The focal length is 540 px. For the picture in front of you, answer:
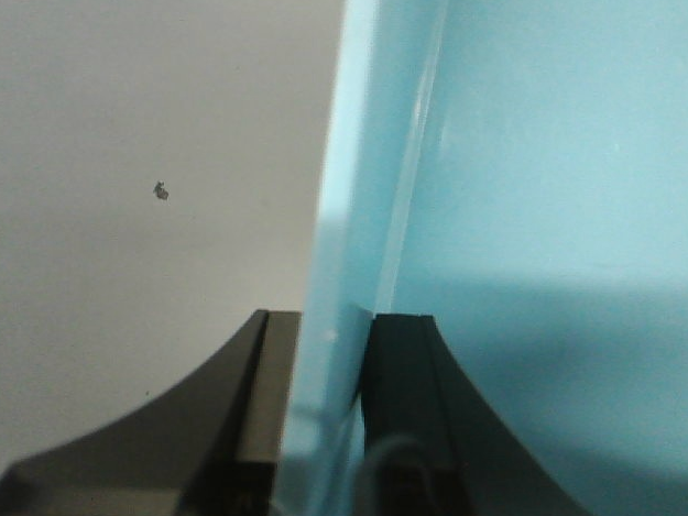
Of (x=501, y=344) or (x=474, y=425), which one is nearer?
(x=474, y=425)

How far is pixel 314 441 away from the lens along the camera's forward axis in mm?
76

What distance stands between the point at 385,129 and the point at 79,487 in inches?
3.54

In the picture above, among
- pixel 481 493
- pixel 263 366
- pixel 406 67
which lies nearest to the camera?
pixel 481 493

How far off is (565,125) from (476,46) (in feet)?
0.117

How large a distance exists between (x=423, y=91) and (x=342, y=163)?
89 mm

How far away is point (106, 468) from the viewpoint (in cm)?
6.1

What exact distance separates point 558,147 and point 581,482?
9.7 cm

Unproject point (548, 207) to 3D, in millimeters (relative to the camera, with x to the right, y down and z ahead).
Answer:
(59, -15, 158)

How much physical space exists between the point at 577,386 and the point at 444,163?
0.076 metres

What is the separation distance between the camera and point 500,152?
0.521 ft

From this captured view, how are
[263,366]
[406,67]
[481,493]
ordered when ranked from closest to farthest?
[481,493], [263,366], [406,67]

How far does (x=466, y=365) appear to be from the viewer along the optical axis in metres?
0.174

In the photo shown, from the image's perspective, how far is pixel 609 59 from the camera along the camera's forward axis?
0.154m

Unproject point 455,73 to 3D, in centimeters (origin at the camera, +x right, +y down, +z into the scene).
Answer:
(3.4, -5.6, 16.4)

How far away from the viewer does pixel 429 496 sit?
67 mm

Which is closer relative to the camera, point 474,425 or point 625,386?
point 474,425

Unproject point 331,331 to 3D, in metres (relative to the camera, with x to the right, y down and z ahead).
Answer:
(-0.002, 0.011, 0.079)

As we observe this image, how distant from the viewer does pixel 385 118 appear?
117 millimetres

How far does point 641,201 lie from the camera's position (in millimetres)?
155

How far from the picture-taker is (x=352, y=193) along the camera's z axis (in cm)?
8.6

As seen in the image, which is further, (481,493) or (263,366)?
(263,366)

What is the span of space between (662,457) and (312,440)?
0.129 m
